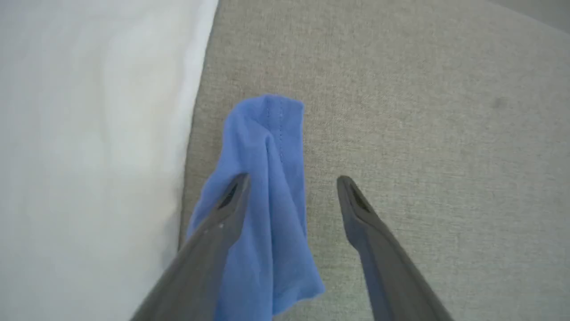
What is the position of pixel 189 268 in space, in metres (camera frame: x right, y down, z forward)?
(-0.028, 0.032, 0.064)

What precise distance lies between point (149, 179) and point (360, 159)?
0.12 m

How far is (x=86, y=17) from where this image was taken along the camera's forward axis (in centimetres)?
11.7

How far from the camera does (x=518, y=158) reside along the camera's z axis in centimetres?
14.2

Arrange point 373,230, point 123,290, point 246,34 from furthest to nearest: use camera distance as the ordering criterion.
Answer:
point 246,34 → point 123,290 → point 373,230

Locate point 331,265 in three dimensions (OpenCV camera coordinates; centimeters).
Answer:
(2.6, 5.8, 12.1)

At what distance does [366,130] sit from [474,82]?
89mm

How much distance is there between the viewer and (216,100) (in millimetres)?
123

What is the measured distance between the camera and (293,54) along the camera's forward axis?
0.431ft

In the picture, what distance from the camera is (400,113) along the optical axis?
5.33 inches

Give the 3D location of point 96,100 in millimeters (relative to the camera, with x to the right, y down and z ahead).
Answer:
(-100, -32, 113)

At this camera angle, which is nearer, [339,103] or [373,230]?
[373,230]

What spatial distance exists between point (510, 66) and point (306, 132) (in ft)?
0.54

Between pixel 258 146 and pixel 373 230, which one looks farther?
pixel 258 146

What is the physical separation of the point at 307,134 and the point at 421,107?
0.08m

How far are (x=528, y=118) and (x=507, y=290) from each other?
0.12m

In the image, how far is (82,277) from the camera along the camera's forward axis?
0.341 feet

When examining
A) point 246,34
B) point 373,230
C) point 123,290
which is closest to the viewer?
point 373,230

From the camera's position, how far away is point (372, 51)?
13.9cm

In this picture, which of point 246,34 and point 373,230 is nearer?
point 373,230

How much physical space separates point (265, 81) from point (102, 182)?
0.332 feet

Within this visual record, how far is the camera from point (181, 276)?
0.06 m

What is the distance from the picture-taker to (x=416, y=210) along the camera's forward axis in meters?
0.13
